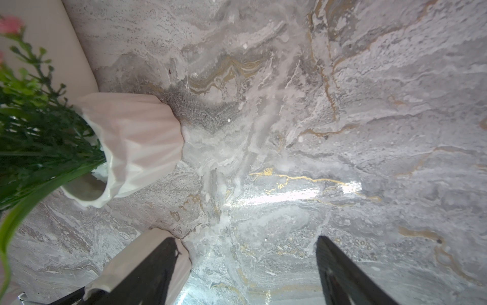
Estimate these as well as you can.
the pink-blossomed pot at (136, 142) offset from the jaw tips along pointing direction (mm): 63
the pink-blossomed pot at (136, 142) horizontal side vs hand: left
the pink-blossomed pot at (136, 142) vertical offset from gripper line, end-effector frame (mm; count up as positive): 31
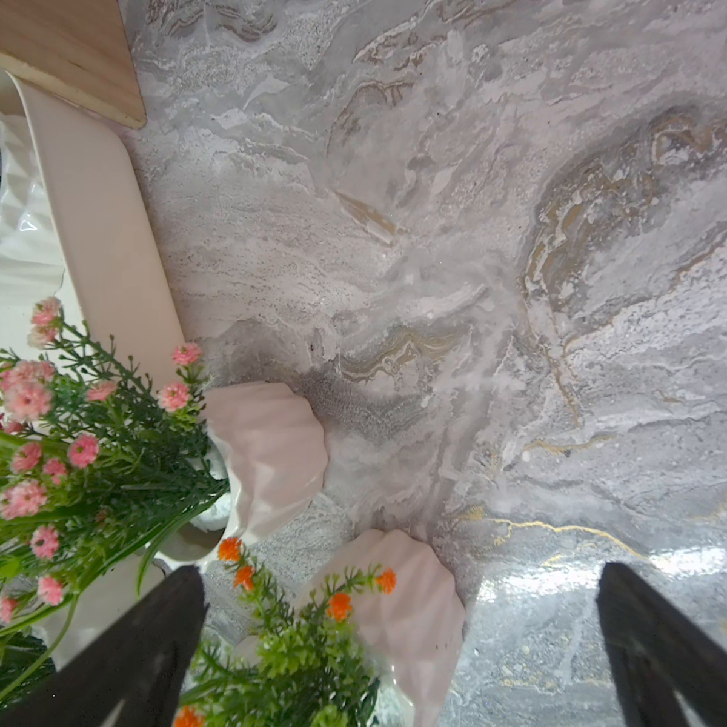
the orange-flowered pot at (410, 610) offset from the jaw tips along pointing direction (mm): 63
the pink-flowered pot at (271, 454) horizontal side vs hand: left
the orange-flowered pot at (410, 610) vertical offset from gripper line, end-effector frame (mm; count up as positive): -103
